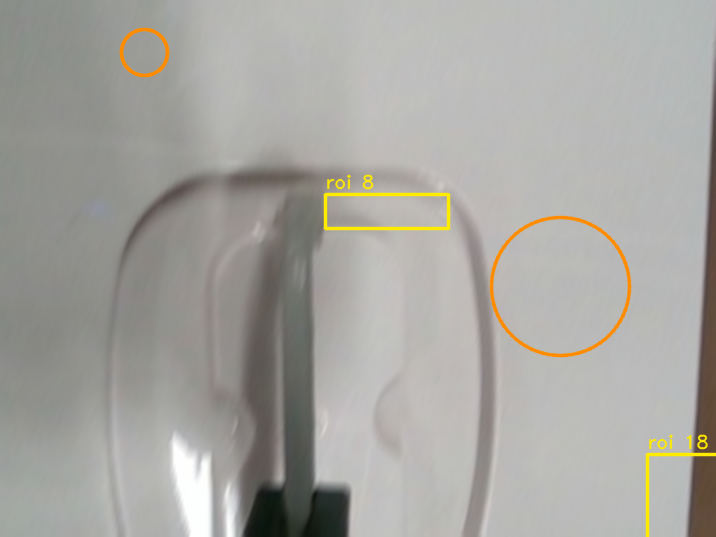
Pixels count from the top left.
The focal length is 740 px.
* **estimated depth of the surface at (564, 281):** 20 cm
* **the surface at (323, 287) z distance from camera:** 19 cm
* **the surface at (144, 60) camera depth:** 17 cm
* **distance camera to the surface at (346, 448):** 19 cm
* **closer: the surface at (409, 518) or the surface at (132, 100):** the surface at (132, 100)
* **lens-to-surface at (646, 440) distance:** 21 cm
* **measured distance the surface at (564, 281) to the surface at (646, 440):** 5 cm
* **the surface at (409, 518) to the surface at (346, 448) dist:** 3 cm
